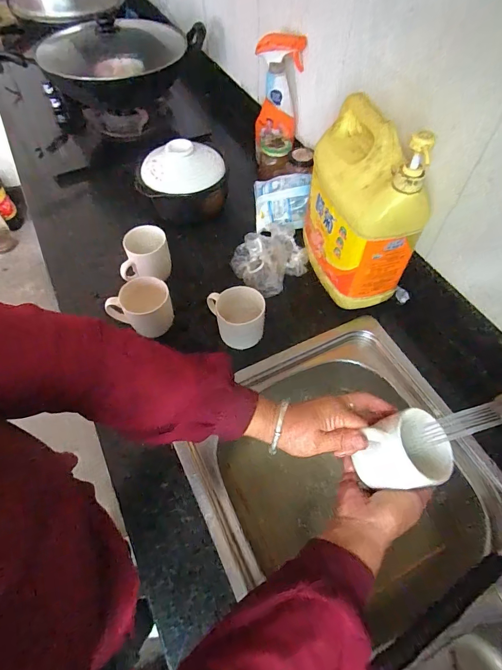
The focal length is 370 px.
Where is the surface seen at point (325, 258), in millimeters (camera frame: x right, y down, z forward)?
(126, -129, 624)

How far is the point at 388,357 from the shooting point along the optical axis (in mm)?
618

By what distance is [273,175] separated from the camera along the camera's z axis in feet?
2.537

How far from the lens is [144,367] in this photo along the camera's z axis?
34.7cm

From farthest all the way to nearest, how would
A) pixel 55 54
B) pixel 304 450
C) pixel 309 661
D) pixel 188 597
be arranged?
pixel 55 54, pixel 188 597, pixel 304 450, pixel 309 661

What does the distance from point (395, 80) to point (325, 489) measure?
63.4 cm

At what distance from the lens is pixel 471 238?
532 millimetres

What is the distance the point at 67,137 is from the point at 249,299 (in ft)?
2.910

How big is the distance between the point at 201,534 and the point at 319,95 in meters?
0.770

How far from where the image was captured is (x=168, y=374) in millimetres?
354

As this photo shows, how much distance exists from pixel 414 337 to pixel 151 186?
0.574m

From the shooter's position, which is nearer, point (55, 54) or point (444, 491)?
point (444, 491)

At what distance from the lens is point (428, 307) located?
2.120 ft

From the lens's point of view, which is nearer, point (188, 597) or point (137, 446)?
point (188, 597)

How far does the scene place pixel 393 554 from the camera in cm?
57.2

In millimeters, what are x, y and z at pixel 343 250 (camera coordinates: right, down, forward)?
(142, -129, 565)

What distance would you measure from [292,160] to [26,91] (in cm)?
85.2

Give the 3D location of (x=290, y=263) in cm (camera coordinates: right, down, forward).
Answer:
(7.4, -13.3, 69.0)

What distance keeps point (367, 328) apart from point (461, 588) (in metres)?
0.373

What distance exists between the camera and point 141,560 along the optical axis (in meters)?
0.468

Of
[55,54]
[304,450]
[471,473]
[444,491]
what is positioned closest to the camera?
[304,450]

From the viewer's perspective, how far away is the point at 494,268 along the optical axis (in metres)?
0.523

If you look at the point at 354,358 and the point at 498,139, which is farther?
the point at 354,358
